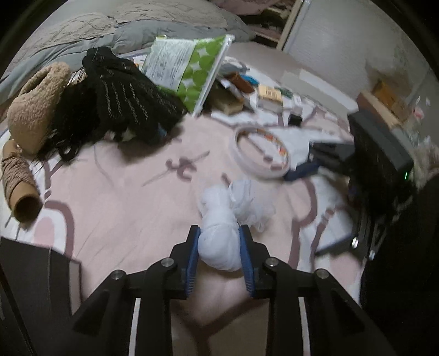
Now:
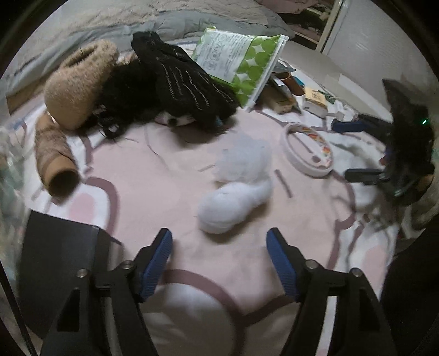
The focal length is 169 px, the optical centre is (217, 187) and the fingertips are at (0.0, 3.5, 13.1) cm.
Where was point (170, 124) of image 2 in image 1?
[117, 140]
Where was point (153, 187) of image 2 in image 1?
[101, 205]
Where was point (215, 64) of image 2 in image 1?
[162, 73]
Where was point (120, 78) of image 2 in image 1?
[68, 100]
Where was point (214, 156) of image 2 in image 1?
[157, 168]
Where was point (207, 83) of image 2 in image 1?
[150, 95]
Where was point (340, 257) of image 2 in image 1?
[302, 257]
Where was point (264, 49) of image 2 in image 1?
[209, 53]
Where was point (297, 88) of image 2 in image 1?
[246, 87]
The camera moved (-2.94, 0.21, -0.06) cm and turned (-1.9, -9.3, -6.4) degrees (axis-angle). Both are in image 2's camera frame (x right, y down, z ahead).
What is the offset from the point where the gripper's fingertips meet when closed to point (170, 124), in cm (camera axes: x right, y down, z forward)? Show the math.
Match in image 1: (117, 140)
Lens distortion: too large to triangulate
Estimated depth ≈ 18.9 cm
Right of the camera ≈ -5.7 cm
Down from the camera ≈ -7.7 cm
From the fingertips = (right, down, depth) - fingertips = (-5.7, -7.7, 18.9) - (0.0, 3.5, 13.1) = (-5.7, -11.2, 5.8) cm
Would the fingertips close on that exact spot? no
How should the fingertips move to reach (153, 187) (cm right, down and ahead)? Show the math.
Match in image 1: (101, 205)
Lens distortion: too large to triangulate
Estimated depth ≈ 15.4 cm
Right of the camera ≈ -6.2 cm
Down from the camera ≈ 0.0 cm
From the fingertips = (right, down, depth) - fingertips = (-6.2, 0.0, 15.4) - (0.0, 3.5, 13.1) = (-6.2, -3.5, 2.3) cm
Would the fingertips close on that exact spot? no
